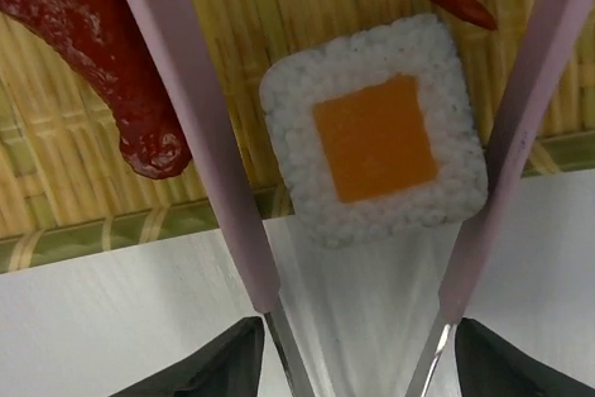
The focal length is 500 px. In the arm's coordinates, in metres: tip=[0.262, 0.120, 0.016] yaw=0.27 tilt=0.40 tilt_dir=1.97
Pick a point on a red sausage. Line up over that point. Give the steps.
Red sausage: at (68, 0)
Spot straight below the gripper: (359, 316)
Gap right in the image ≈ -0.052 m
Gap up in the image ≈ 0.088 m
Image right, in the arm's axes = (cos(yaw), sin(yaw)) = (cos(0.27), sin(0.27)) = (0.964, 0.267)
Image up, in the arm's axes = (-sin(yaw), cos(yaw)) = (-0.267, 0.964)
Move = gap right × image right + gap up × image up = -0.052 × (0.964, 0.267) + 0.088 × (-0.267, 0.964) = (-0.074, 0.071) m
New position = tip + move = (0.262, 0.120) + (-0.074, 0.071) = (0.188, 0.191) m
Length of the move = √((-0.074)² + 0.071²) = 0.103 m
Lined up already (within 0.02 m)? 0.103 ≥ 0.02, so no
